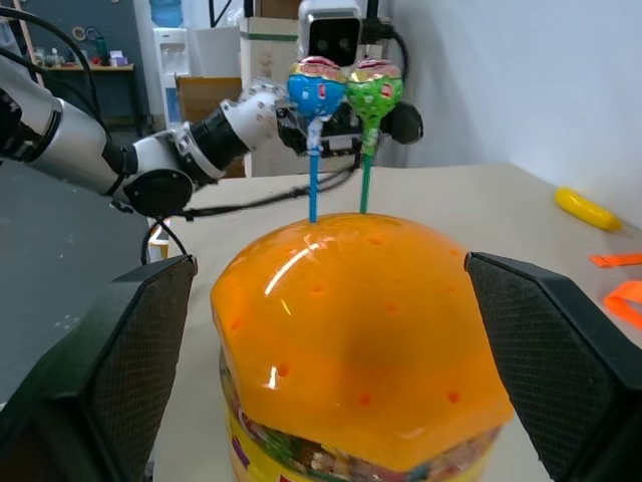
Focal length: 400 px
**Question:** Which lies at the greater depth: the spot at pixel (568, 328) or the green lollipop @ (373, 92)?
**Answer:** the green lollipop @ (373, 92)

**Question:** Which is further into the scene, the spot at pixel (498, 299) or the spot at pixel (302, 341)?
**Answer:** the spot at pixel (302, 341)

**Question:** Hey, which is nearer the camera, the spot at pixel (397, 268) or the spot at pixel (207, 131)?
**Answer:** the spot at pixel (397, 268)

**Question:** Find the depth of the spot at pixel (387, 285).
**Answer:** 162 millimetres

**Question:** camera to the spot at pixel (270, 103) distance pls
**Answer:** 374 millimetres

